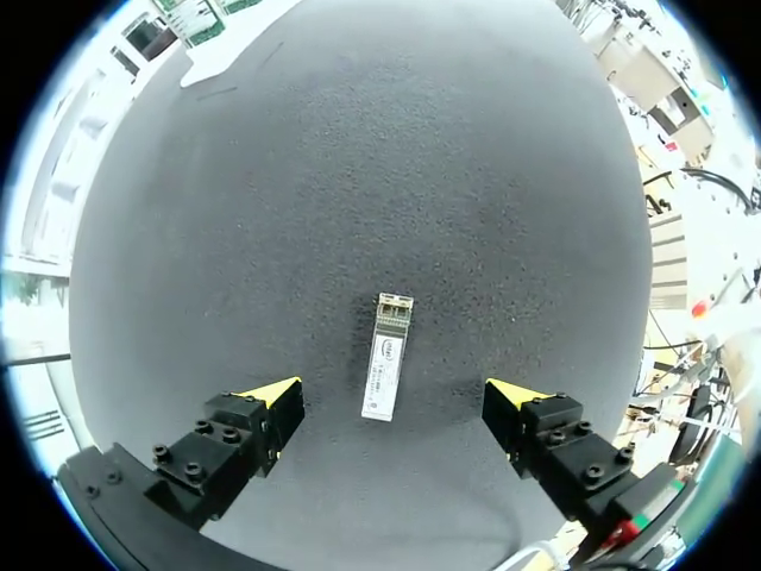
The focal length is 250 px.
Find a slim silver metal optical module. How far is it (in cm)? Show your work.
Location: (395, 308)
Opposite edges: (371, 354), (400, 359)
Size in pixels = sqrt((400 - 371)^2 + (359 - 354)^2) = 29 px
Actual size: about 1.2 cm
Distance = focal length * actual size / size in pixels = 250 * 1.2 / 29 = 10.3 cm
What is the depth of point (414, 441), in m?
0.107
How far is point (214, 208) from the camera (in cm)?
11.7
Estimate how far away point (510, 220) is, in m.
0.113
